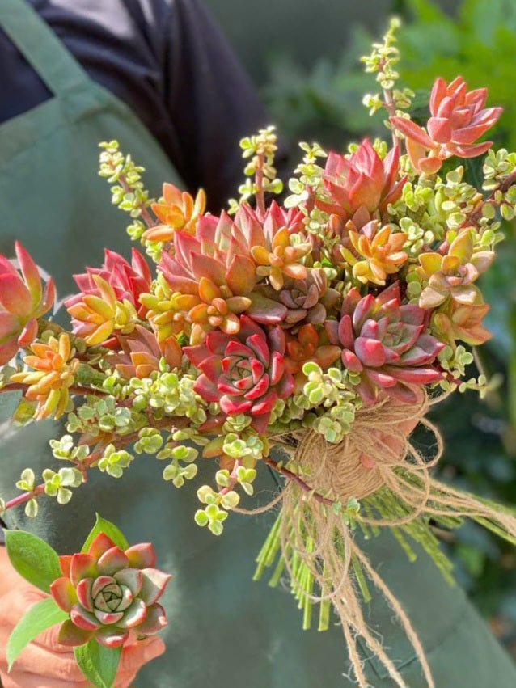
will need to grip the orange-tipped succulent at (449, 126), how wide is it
2.6 inches
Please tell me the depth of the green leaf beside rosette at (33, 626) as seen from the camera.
33.5 inches
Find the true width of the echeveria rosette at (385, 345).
3.2 inches
